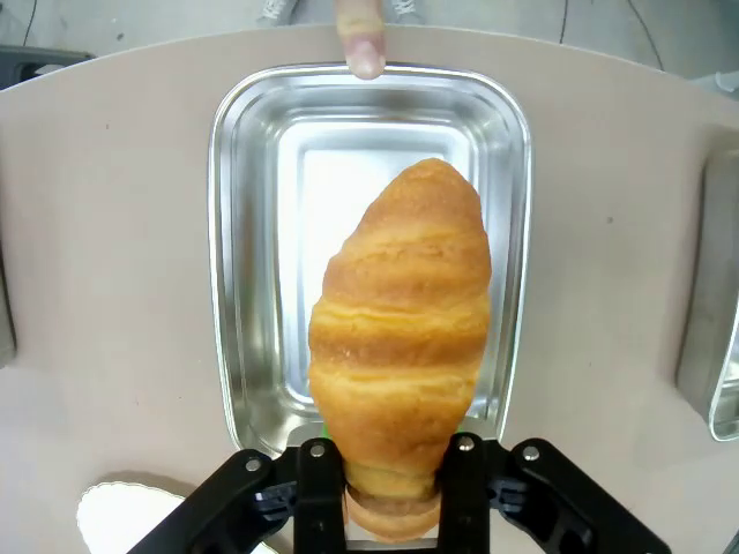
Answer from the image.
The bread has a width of 4.9 cm.
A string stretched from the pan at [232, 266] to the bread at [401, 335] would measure 9.7 cm.
